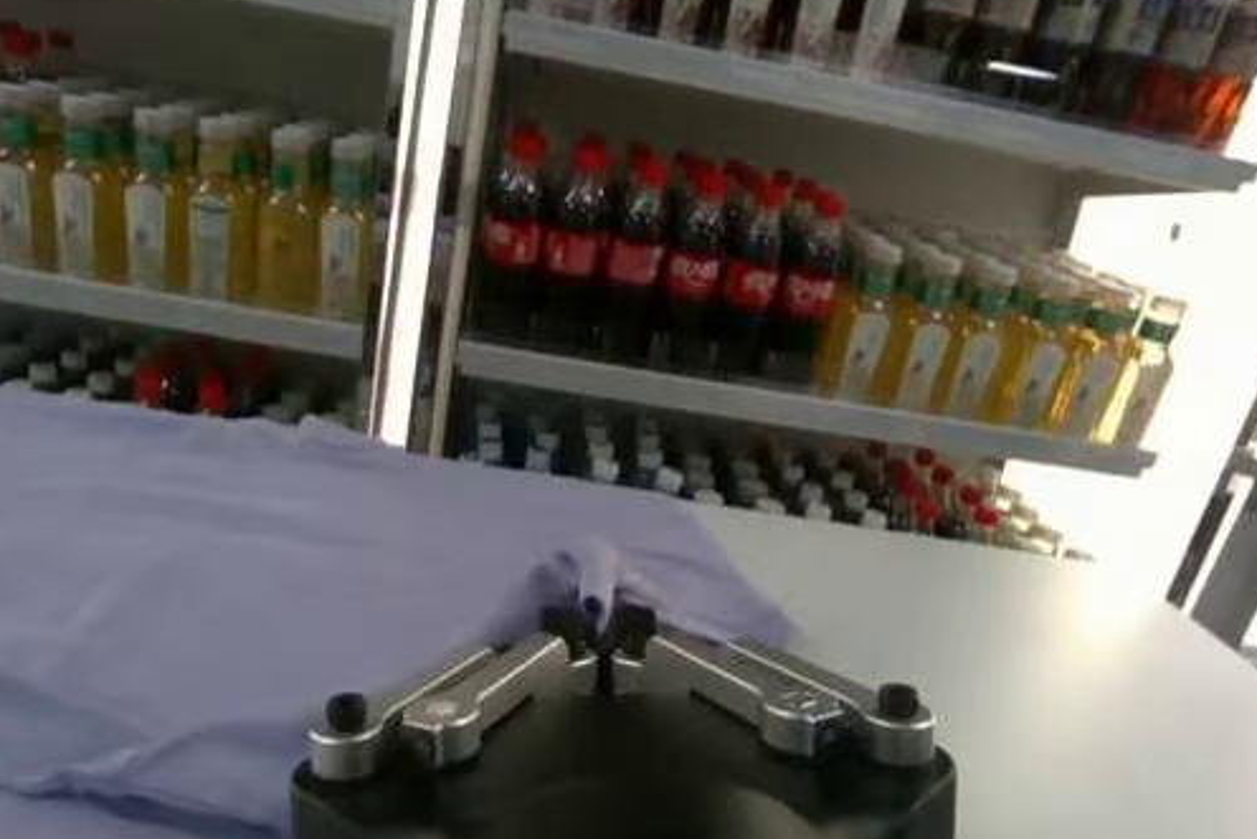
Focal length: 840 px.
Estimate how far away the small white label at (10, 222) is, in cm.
88.1
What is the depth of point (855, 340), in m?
1.001
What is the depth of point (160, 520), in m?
0.350
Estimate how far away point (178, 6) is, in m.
1.168
